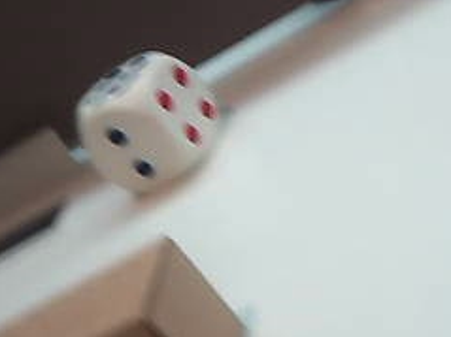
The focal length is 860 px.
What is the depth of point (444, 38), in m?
0.60
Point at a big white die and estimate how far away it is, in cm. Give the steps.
Location: (148, 119)
Edge pixels: (88, 157), (207, 86)
Size in pixels = √((207 - 88)² + (157 - 86)²) = 139 px
True size ≈ 10.8 cm
Depth = focal length × true size / size in pixels = 860 × 10.8 / 139 = 66.8 cm
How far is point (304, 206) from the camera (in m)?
0.52
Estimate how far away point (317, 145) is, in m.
0.58
